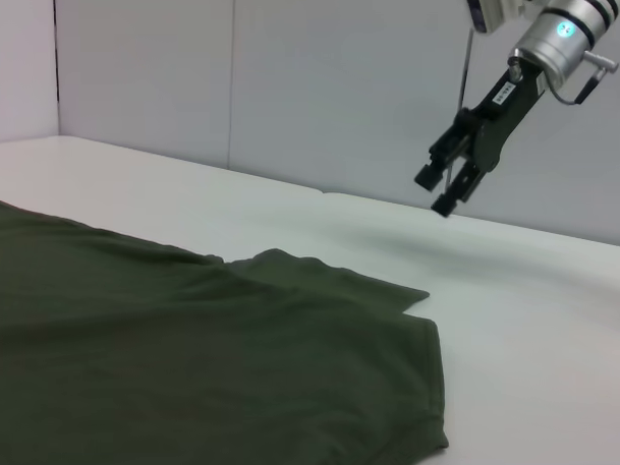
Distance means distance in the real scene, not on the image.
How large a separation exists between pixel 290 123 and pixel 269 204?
0.559 ft

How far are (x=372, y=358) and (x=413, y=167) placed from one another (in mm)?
488

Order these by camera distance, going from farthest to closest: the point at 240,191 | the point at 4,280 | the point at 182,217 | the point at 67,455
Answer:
1. the point at 240,191
2. the point at 182,217
3. the point at 4,280
4. the point at 67,455

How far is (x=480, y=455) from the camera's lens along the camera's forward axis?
1.245 ft

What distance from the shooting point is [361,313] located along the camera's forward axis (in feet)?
1.708

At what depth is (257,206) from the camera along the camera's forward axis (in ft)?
2.808

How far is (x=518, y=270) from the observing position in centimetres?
69.8

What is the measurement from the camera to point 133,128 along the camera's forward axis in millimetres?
1110

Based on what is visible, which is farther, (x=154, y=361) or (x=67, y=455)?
(x=154, y=361)

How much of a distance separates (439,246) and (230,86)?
1.489 feet

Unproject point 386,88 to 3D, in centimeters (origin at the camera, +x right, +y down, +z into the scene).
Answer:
(10.9, -20.7, 89.1)

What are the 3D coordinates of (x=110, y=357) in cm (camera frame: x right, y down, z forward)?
(-14.1, 8.9, 43.9)

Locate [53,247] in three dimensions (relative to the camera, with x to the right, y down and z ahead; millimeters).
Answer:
(-260, 16, 630)

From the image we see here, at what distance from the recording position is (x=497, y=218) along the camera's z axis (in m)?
0.872

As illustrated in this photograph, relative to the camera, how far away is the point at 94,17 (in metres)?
1.080

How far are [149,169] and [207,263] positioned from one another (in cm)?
43.7

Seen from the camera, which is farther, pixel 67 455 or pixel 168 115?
pixel 168 115

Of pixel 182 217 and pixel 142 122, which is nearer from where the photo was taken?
pixel 182 217

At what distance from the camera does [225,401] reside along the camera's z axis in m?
0.402

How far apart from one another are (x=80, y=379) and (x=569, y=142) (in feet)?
2.168

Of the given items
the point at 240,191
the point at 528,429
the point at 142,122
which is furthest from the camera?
the point at 142,122

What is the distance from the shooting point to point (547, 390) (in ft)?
1.501

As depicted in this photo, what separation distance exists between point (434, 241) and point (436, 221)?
8.9 cm
